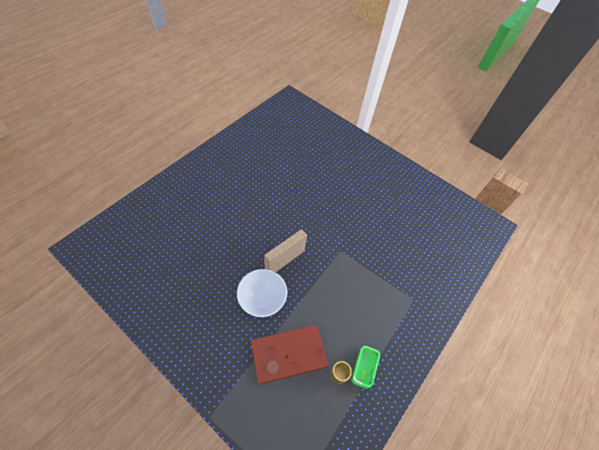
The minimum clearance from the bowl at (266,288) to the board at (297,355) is 2.3 in.
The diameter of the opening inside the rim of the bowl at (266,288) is 5.8 in.
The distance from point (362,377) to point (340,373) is 2.6 in.
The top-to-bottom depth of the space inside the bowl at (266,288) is 2.2 in.
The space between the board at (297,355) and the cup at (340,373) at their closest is 0.5 in.
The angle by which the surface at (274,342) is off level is 2 degrees.
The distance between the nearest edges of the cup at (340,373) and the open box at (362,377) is 0.5 in.
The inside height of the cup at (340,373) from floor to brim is 2.4 in.
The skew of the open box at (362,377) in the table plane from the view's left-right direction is 69 degrees.
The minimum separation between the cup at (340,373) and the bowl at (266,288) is 8.8 in.
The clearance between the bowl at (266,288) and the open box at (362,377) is 10.4 in.
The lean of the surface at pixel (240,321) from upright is 90 degrees.
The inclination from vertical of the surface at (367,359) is 90 degrees.
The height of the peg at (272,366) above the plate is 0.3 in.
